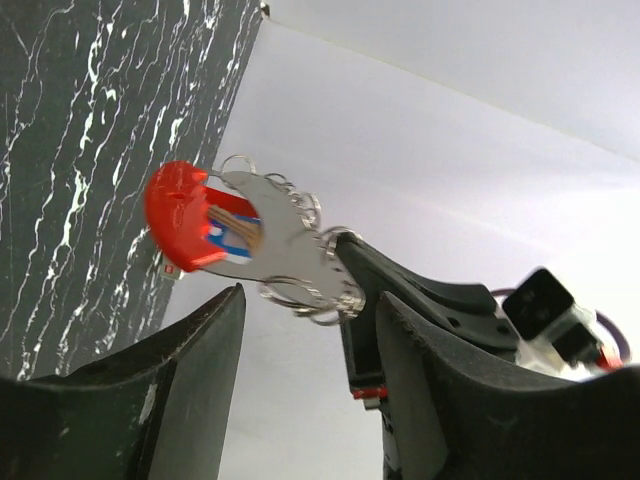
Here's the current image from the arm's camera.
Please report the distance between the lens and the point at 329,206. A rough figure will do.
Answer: The point at 329,206 sits about 0.77 m away.
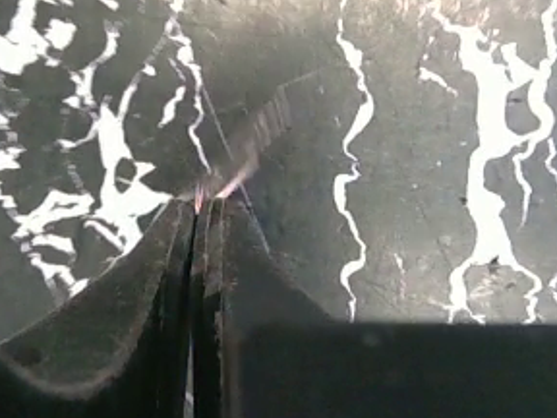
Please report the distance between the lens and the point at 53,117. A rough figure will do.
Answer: The point at 53,117 sits about 0.20 m away.
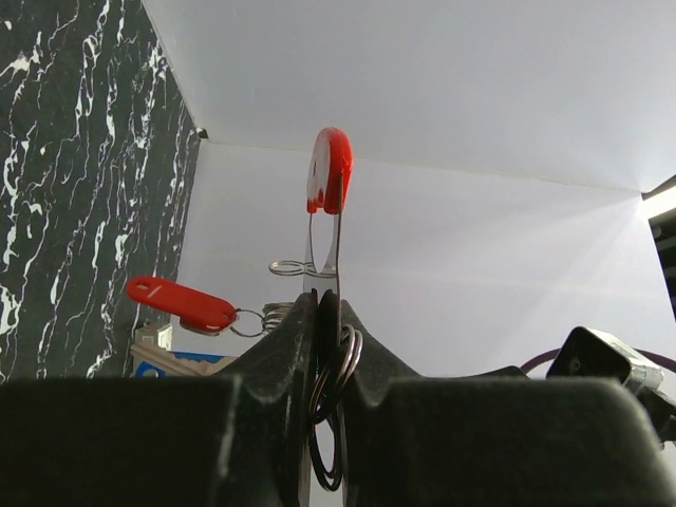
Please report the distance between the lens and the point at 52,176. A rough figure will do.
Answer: The point at 52,176 sits about 0.35 m away.
